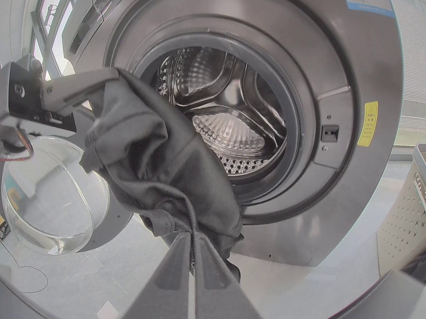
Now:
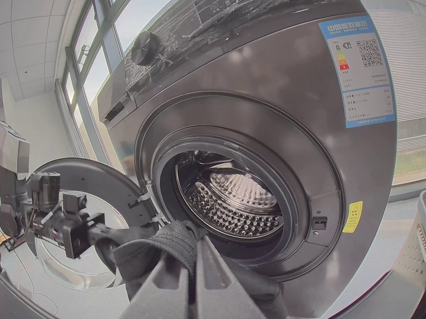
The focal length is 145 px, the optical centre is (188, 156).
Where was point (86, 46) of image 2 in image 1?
[53, 5]
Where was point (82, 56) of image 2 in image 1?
[49, 16]
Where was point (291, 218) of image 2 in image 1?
[297, 125]
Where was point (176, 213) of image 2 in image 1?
hidden
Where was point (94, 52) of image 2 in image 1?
[63, 9]
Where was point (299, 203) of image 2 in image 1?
[306, 105]
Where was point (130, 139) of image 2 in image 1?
[97, 65]
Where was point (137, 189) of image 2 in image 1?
hidden
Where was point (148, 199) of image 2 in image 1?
hidden
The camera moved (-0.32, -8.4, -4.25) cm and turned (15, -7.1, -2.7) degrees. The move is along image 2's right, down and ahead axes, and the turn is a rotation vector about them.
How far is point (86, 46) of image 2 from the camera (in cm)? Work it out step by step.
Match in image 1: (53, 5)
Lens distortion: too large to triangulate
Depth ≈ 146.0 cm
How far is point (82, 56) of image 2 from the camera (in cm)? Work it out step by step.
Match in image 1: (49, 16)
Lens distortion: too large to triangulate
Depth ≈ 157.7 cm
